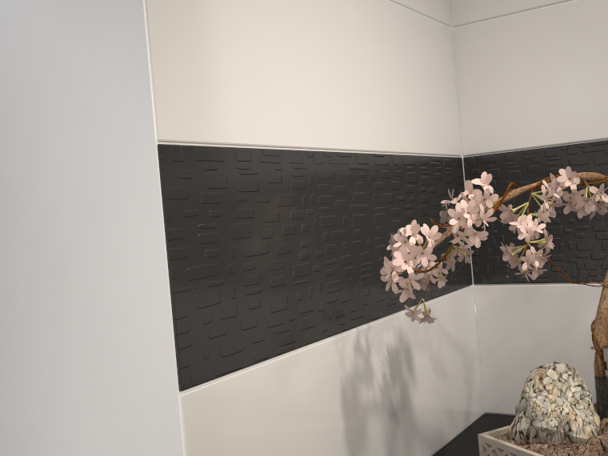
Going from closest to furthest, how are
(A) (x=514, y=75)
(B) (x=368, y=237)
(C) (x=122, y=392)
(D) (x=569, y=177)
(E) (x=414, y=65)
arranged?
(C) (x=122, y=392) < (D) (x=569, y=177) < (B) (x=368, y=237) < (E) (x=414, y=65) < (A) (x=514, y=75)

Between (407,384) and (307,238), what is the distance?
389 millimetres

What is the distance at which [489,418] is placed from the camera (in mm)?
1499

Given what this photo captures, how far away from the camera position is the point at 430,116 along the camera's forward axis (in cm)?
140

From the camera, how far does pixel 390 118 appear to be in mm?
1252

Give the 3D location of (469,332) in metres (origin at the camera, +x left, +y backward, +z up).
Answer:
(-0.35, -1.49, -0.22)

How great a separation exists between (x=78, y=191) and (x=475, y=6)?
99 centimetres

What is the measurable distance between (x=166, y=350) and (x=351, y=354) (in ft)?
1.24

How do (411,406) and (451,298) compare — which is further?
(451,298)

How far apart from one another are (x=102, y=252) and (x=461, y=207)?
0.50 meters

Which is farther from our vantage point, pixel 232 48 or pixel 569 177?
pixel 569 177

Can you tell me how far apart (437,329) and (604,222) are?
1.28ft

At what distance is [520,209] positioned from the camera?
57.6 inches

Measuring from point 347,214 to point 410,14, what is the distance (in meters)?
0.48

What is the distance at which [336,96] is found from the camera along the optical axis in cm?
111

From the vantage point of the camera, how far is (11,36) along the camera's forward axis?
92 cm

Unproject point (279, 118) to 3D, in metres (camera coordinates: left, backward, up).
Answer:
(0.03, -0.98, 0.15)

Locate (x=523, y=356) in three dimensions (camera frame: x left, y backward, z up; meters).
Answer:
(-0.46, -1.48, -0.27)

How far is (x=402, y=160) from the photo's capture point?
4.21 ft

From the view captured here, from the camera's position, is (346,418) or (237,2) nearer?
(237,2)

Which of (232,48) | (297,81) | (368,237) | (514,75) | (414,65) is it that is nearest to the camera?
(232,48)

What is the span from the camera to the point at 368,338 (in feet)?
3.75

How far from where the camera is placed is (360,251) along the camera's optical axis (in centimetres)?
114
